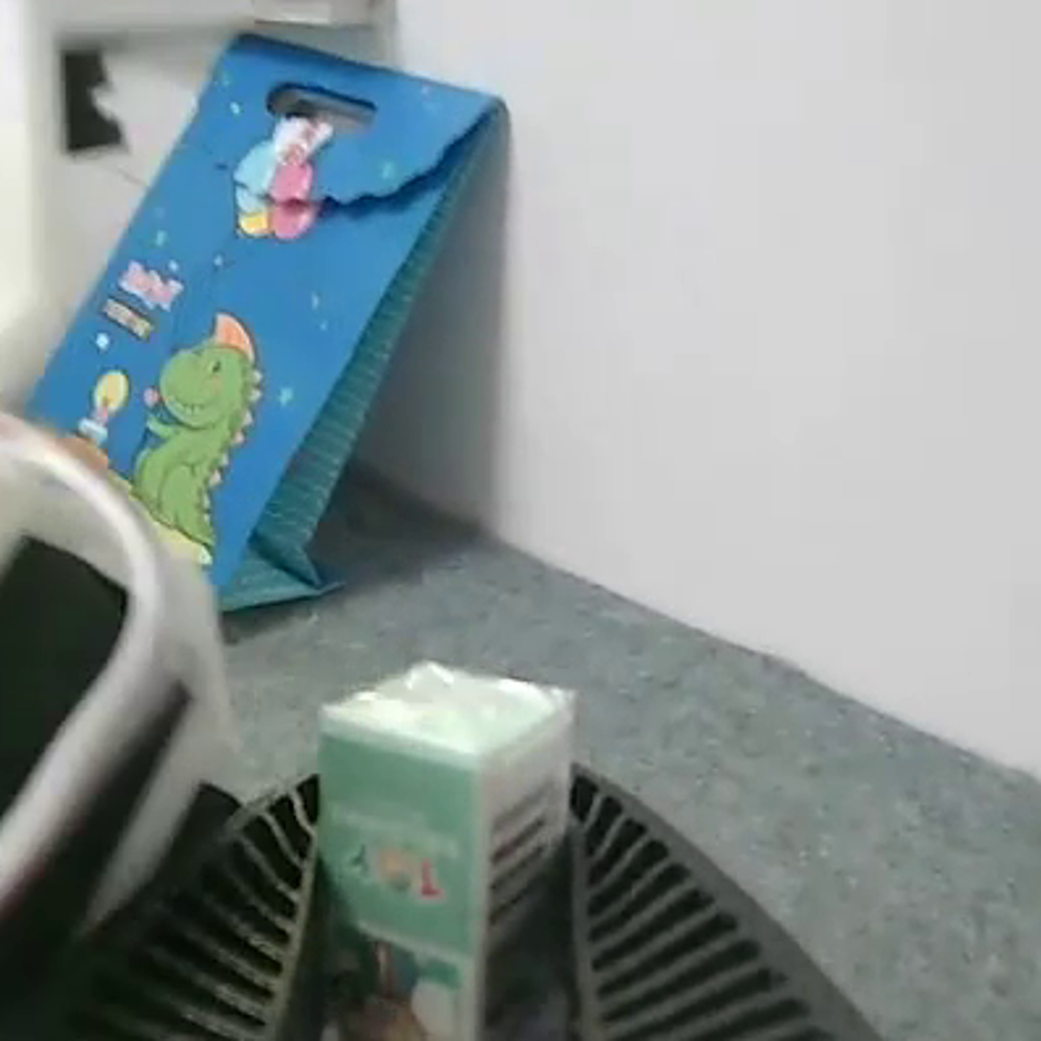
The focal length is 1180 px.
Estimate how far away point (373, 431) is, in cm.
66.9
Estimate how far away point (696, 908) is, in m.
0.101
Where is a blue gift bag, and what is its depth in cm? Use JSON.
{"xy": [260, 305], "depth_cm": 57.9}
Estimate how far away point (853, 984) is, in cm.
36.4
